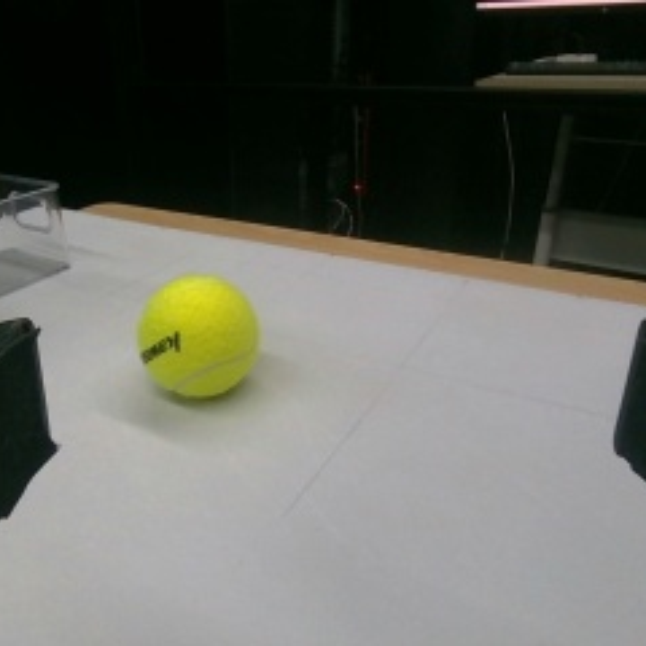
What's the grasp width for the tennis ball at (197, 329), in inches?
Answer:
Roughly 2.4in.
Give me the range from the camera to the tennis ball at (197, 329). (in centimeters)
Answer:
It's roughly 29.0cm from the lens.
